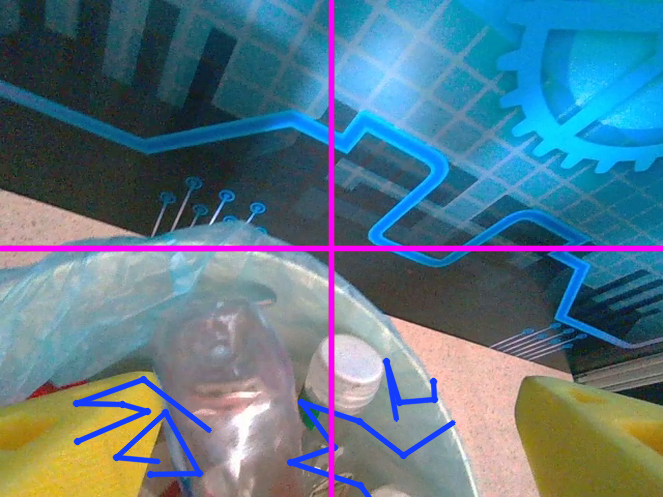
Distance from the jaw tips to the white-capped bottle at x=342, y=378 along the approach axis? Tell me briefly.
Approximately 9.0 cm.
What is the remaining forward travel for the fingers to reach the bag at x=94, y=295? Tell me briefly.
Approximately 7.1 cm.
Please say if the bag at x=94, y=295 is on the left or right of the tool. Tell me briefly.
Should be left.
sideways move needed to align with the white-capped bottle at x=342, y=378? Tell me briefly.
Maybe 0.3 cm to the right.
